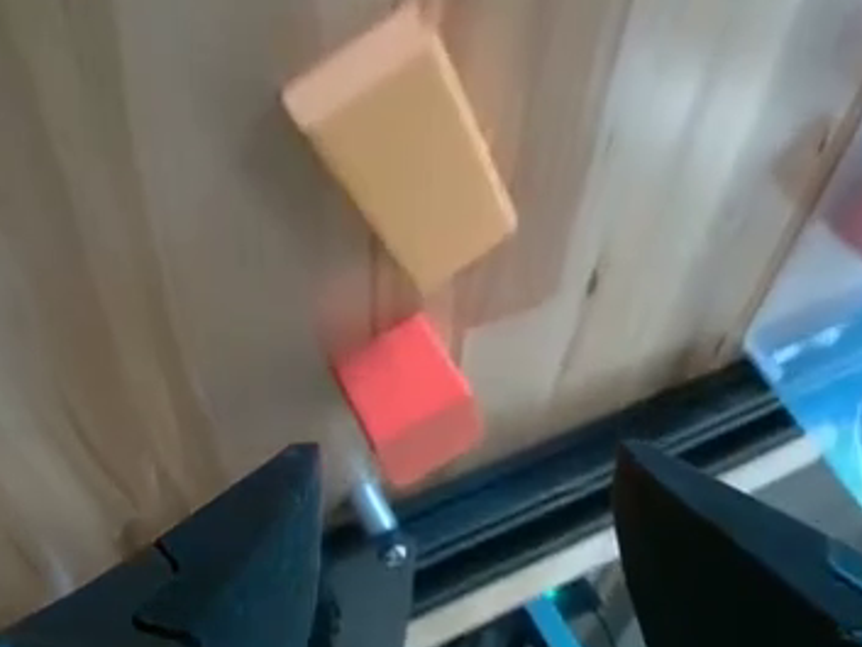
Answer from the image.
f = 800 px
Q: How much farther forward along the gripper's pointing direction is the orange rectangular wooden block seen at (377, 103) than the fingertips in centimetres?
A: ~6.1 centimeters
Q: In the gripper's own frame, what is the left/right and up/down move toward the orange rectangular wooden block seen at (377, 103) in centimetres?
A: left 1.5 centimeters / up 4.5 centimeters
